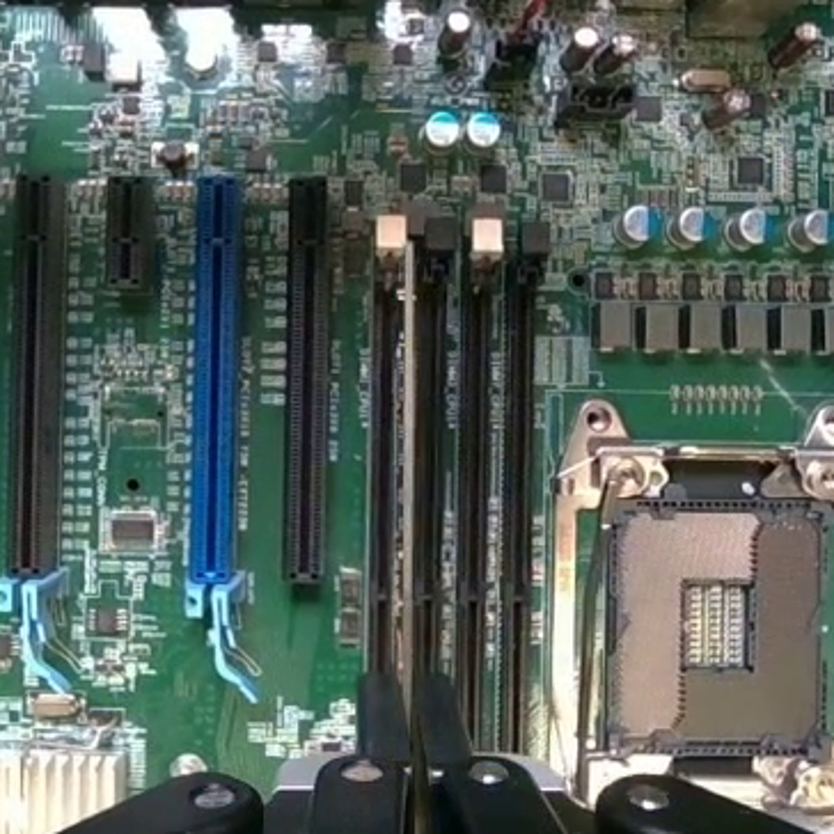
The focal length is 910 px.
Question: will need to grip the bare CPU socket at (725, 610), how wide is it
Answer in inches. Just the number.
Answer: 1.9

